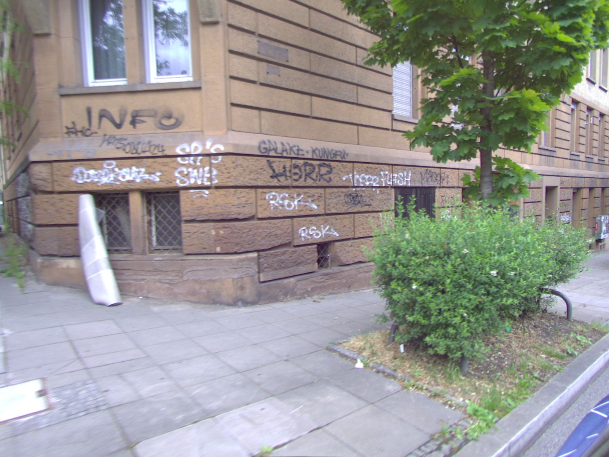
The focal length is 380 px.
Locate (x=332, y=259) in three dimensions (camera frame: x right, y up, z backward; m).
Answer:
(0.48, -0.52, -6.53)

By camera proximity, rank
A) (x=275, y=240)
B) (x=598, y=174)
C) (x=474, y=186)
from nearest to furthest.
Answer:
(x=474, y=186) → (x=275, y=240) → (x=598, y=174)

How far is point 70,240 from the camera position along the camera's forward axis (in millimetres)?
5396

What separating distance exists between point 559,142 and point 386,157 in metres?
10.6

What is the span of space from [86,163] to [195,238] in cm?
186

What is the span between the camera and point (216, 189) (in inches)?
203

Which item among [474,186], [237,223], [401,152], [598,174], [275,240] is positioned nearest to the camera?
[474,186]

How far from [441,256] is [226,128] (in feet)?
11.0

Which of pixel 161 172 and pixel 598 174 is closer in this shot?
pixel 161 172

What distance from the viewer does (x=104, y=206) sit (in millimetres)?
5605

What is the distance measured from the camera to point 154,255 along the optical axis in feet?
17.4

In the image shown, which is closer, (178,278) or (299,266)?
(178,278)

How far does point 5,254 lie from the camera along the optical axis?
22.4 feet

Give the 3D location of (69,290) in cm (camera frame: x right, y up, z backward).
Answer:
(-329, -83, -526)

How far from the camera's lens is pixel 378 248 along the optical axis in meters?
3.54

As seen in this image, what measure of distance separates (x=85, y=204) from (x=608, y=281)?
10.6 metres

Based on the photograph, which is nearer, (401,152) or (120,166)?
(120,166)

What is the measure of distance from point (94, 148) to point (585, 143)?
18.9 metres

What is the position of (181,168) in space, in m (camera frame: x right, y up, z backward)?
(-1.70, 0.80, -5.18)

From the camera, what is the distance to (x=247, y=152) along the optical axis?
17.4 feet

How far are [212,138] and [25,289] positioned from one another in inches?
128

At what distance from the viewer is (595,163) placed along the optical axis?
1739 cm

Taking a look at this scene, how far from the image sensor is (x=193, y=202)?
5228 mm
